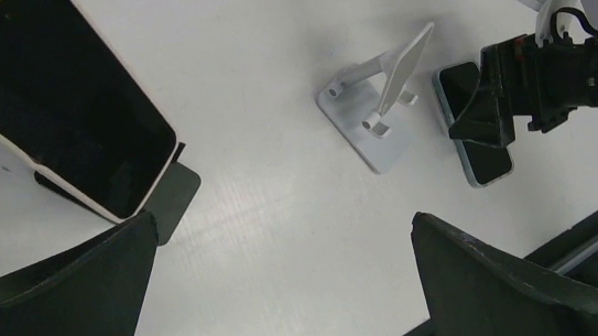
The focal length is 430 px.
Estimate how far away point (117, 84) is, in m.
0.243
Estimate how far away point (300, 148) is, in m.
0.427
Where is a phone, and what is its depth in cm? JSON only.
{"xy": [26, 72], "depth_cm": 19.4}
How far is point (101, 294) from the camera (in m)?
0.107
